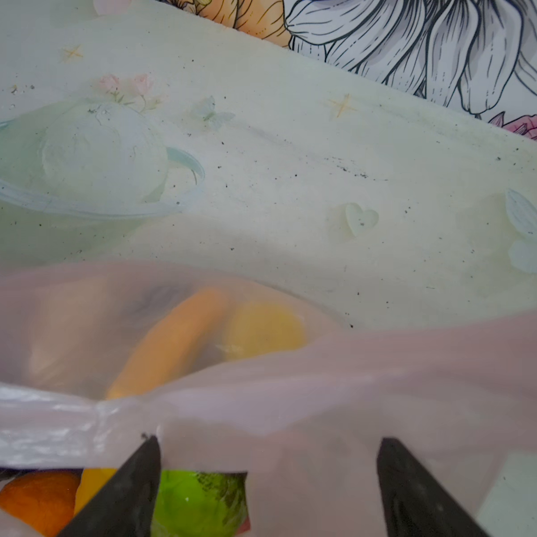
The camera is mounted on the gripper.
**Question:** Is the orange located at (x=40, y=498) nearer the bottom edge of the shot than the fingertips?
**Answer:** yes

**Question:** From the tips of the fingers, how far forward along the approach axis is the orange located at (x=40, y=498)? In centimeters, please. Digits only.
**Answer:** 4.3

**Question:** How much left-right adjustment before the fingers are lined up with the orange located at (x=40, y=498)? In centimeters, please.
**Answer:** left: 13.2

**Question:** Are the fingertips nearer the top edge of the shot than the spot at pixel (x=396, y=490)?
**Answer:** yes

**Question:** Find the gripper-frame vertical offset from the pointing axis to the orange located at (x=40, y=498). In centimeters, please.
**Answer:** down: 9.4

